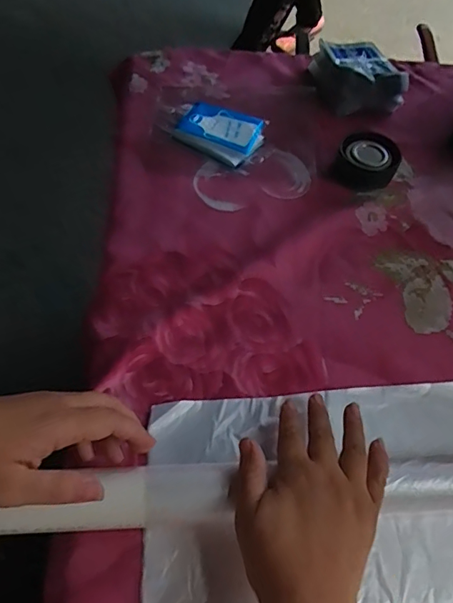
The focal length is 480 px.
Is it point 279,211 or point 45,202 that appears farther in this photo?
point 45,202

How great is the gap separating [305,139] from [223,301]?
243mm

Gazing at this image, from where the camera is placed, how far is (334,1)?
179.8 centimetres

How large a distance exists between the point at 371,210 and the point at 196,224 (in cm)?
18.5

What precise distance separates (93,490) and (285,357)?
20.2 centimetres

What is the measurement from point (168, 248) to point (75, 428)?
22.6 centimetres

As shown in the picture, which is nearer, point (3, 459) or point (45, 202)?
point (3, 459)

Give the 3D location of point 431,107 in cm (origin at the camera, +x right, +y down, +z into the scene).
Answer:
(26.5, -25.0, 62.4)

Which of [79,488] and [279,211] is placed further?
[279,211]

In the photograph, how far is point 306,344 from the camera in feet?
1.420

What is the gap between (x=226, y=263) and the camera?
461 mm

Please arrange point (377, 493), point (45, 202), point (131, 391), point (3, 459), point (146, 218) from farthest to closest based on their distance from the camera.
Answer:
point (45, 202) → point (146, 218) → point (131, 391) → point (377, 493) → point (3, 459)

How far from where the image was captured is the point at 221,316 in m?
0.436

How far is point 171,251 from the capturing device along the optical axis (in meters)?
0.476

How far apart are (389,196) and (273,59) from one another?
0.905 feet

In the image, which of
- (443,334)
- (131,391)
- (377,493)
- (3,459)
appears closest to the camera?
(3,459)

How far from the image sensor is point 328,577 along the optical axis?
0.270m

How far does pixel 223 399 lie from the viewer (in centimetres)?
39.4

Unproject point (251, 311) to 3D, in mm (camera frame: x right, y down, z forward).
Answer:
(23, 9, 442)

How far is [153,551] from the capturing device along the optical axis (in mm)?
333

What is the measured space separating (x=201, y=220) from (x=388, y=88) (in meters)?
0.293

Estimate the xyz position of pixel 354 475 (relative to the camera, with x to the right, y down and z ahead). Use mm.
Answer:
(83, 113, 315)

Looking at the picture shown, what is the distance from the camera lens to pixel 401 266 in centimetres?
48.2
